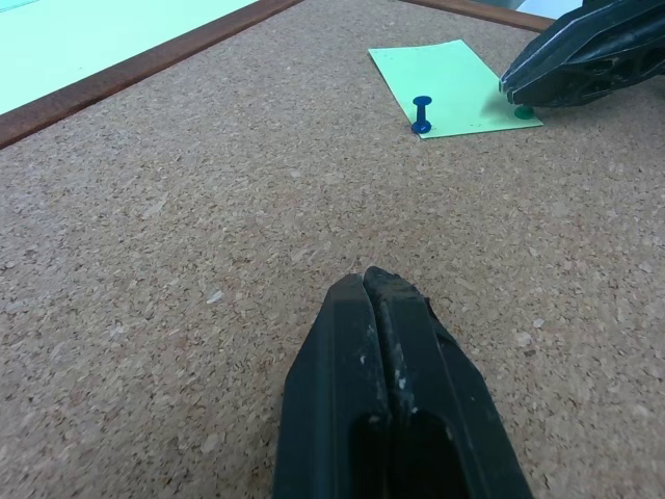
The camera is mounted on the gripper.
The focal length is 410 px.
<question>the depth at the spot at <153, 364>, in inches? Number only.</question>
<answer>4</answer>
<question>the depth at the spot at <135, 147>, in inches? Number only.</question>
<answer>6</answer>
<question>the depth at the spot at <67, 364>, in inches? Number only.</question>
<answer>4</answer>
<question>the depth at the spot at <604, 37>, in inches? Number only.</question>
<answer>5</answer>
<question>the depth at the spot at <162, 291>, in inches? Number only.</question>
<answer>4</answer>
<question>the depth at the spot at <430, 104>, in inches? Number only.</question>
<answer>7</answer>
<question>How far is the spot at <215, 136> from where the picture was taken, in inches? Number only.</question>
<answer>6</answer>
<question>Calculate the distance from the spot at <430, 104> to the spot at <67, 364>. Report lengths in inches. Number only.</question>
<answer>6</answer>
